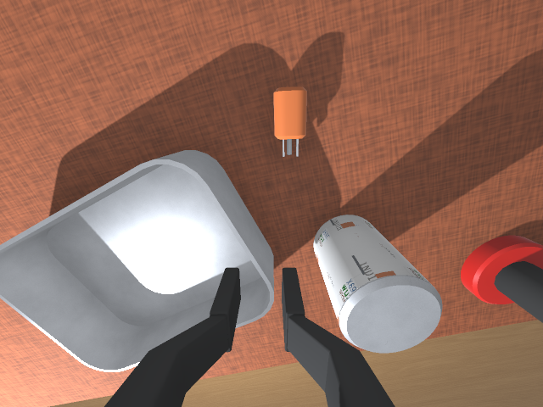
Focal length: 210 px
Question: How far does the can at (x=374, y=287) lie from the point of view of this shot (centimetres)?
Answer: 14.0 centimetres

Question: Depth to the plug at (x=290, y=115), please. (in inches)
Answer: 6.8 inches

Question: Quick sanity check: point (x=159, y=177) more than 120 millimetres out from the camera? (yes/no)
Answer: yes

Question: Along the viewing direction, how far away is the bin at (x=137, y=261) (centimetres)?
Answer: 25.9 centimetres

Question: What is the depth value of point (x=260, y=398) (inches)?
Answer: 67.5 inches

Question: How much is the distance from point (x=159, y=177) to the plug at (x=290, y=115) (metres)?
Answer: 0.151 metres

